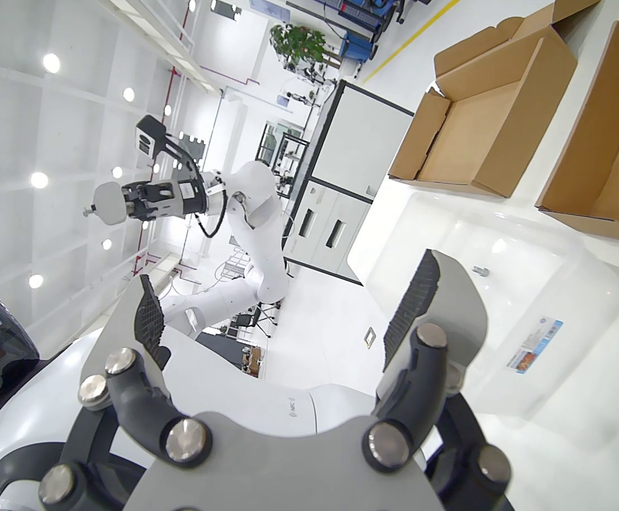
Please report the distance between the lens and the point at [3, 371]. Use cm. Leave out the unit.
34.7
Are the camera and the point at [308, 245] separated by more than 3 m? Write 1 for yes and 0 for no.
0
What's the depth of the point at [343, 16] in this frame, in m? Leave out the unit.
3.980
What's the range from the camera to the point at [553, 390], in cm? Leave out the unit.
26.6
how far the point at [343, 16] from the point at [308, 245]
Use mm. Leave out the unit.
4626
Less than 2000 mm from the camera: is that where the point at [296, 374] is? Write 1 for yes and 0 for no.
0
